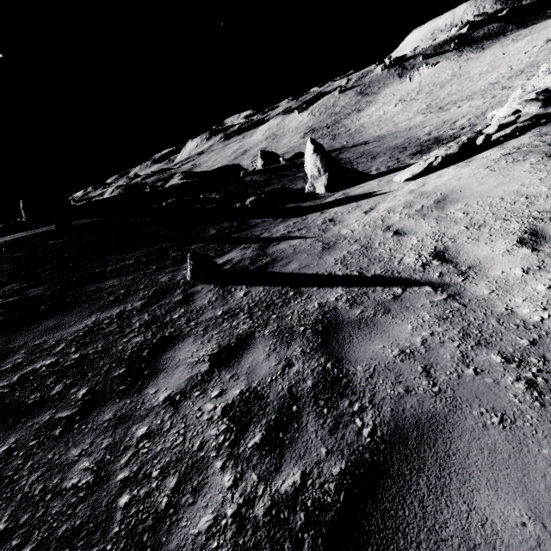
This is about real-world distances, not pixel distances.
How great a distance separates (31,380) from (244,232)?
6430 mm

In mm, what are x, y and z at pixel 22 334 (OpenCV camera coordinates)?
(-3937, 919, 4293)

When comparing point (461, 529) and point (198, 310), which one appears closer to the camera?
point (461, 529)

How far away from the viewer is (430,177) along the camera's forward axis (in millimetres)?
8008

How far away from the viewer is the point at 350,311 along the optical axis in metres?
3.44

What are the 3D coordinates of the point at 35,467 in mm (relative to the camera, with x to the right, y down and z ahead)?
(-1921, 1535, 2207)

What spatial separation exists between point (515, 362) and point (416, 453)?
123 cm

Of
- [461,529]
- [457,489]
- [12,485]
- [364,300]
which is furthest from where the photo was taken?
[364,300]

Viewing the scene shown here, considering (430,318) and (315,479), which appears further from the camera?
(430,318)

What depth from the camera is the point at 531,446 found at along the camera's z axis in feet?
5.50

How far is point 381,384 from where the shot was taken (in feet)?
7.64

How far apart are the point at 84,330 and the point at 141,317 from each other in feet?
2.69

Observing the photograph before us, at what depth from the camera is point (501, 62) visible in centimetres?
4797

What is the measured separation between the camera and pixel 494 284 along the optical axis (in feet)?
10.5

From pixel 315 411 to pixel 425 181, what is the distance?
7.81 m

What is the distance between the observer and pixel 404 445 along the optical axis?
1840 mm

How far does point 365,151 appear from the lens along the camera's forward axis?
29.3m

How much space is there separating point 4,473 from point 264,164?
43.6m

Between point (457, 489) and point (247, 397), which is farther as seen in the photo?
point (247, 397)

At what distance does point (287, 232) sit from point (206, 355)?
520 cm

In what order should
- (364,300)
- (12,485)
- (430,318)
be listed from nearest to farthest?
(12,485)
(430,318)
(364,300)

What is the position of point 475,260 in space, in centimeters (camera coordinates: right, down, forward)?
(269, -20, 371)

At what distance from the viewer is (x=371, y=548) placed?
1412mm
